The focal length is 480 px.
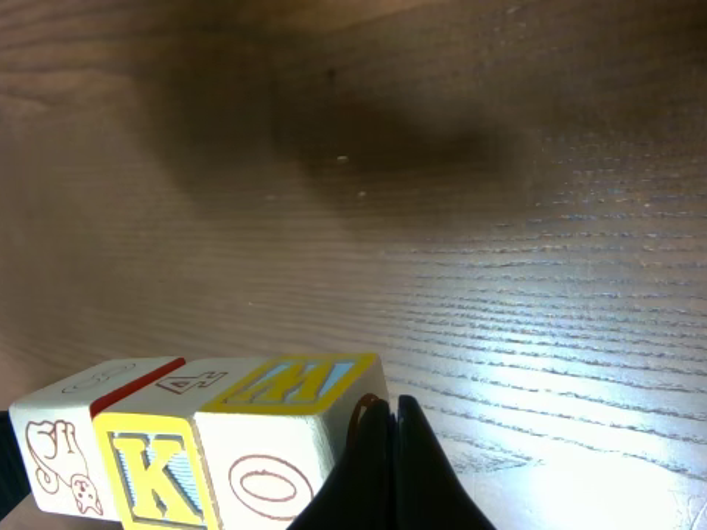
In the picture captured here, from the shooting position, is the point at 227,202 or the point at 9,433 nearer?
the point at 9,433

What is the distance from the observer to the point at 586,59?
150mm

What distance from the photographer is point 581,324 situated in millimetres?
166

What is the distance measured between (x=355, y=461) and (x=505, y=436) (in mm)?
143

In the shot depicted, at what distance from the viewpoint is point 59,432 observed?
10.8cm

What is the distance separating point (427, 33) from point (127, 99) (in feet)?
0.59

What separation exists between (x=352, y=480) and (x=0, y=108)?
1.292ft

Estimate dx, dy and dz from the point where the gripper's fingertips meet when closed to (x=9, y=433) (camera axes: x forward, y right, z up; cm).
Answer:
(2.7, -9.0, -0.7)

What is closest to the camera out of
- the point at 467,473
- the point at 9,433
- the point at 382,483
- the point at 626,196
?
the point at 382,483

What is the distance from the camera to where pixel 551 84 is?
0.514 feet

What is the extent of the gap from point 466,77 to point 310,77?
70 millimetres

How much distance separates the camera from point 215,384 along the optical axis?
105 mm

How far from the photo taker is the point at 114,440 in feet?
0.33

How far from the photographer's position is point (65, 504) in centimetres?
11.3

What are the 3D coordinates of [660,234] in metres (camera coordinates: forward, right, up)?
(0.148, 0.099, 0.010)

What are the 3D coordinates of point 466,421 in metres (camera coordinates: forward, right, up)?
(0.198, 0.048, -0.066)

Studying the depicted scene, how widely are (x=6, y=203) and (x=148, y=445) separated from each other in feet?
1.14

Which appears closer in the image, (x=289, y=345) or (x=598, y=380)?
(x=598, y=380)

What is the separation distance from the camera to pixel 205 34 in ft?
0.76

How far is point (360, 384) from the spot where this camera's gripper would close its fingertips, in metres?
0.01

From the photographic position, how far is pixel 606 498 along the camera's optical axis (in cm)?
17.3

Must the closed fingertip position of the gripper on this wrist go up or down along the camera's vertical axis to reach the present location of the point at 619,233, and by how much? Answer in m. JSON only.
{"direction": "up", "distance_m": 0.045}

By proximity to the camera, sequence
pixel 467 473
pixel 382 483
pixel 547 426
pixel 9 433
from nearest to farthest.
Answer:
pixel 382 483
pixel 9 433
pixel 547 426
pixel 467 473

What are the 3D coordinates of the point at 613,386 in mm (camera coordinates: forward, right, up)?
(164, 93, -43)

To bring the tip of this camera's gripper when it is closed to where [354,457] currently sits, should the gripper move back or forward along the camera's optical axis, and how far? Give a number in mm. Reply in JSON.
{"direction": "back", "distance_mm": 26}

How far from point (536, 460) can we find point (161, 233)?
223 mm
